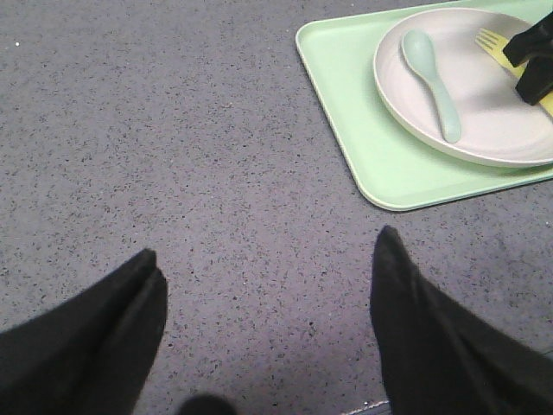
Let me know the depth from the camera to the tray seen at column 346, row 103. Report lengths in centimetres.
About 44.0 centimeters
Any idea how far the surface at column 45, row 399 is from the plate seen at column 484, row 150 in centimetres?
About 41.7 centimeters
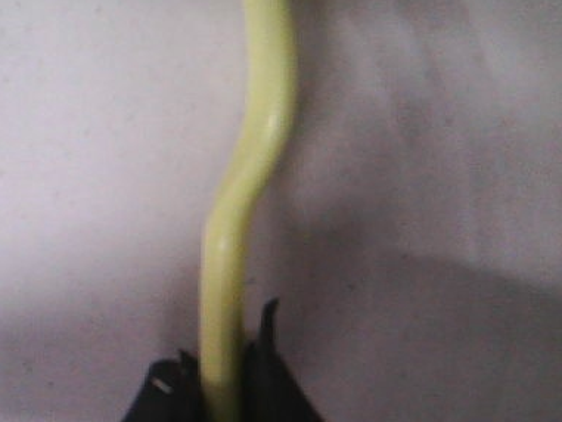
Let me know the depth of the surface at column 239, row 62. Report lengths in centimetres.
About 12.0 centimeters
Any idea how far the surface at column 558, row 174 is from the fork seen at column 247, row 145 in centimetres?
About 4.7 centimeters
